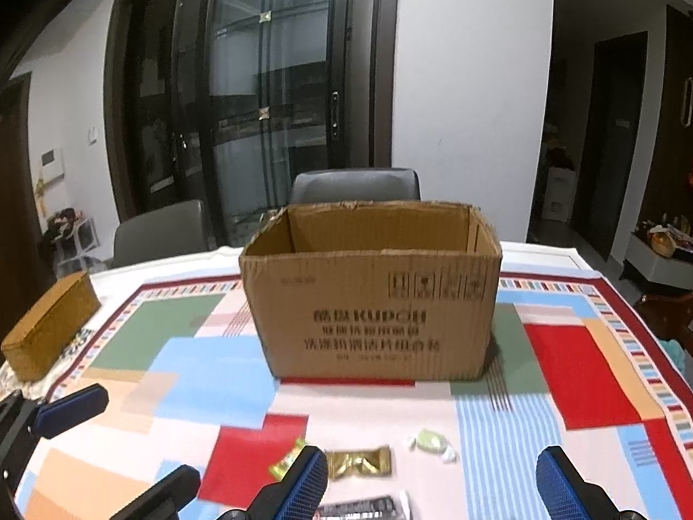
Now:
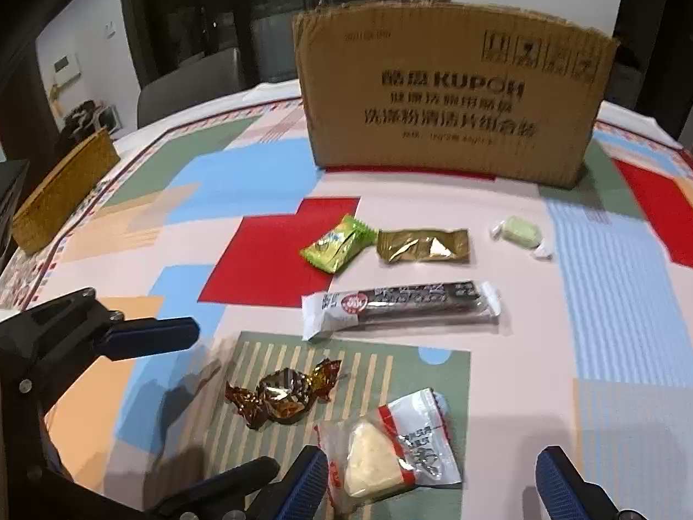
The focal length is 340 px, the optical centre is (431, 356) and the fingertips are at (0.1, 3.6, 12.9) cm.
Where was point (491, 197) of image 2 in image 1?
[410, 406]
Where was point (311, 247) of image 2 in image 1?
[276, 465]
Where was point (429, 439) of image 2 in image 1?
out of view
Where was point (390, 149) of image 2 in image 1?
[329, 366]
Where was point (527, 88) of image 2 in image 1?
[428, 314]
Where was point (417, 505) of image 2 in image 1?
out of view
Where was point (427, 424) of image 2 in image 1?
out of view
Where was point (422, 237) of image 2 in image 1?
[355, 459]
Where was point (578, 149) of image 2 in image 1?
[479, 349]
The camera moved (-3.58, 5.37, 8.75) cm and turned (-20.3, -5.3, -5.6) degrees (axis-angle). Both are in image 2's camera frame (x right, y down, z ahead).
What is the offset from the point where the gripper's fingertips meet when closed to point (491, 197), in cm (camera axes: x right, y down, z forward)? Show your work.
Same point in image 1: (410, 406)
Lens distortion: too large to triangulate
Depth by eye ≈ 24.4 cm
Right of the camera ≈ 4.7 cm
Down from the camera ≈ -12.4 cm
Offset = (right, down, depth) − fingertips = (4.7, -12.4, 24.4) − (0.1, 3.6, 12.9) = (4.6, -16.0, 11.5) cm
Would the fingertips close on that exact spot? no
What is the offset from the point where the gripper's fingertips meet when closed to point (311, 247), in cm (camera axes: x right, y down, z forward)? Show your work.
Same point in image 1: (276, 465)
Lens distortion: too large to triangulate
Depth by eye ≈ 19.8 cm
Right of the camera ≈ -7.6 cm
Down from the camera ≈ -6.9 cm
Offset = (right, down, depth) − fingertips = (-7.6, -6.9, 19.8) − (0.1, 3.6, 12.9) = (-7.7, -10.5, 6.9) cm
Would the fingertips close on that exact spot? no
